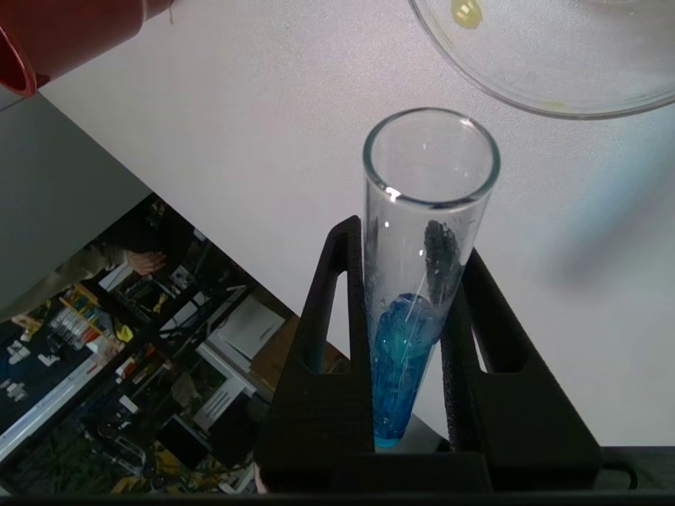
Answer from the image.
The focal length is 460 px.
Comparing how far the point at (110, 62) and the point at (4, 235) are from the camera, the nearer is the point at (110, 62).
The z-distance from the camera to the point at (6, 31) is 184mm.
From the lens, the point at (37, 176) is about 628mm away.
The distance between the camera and the point at (99, 27) comes out to 217mm.
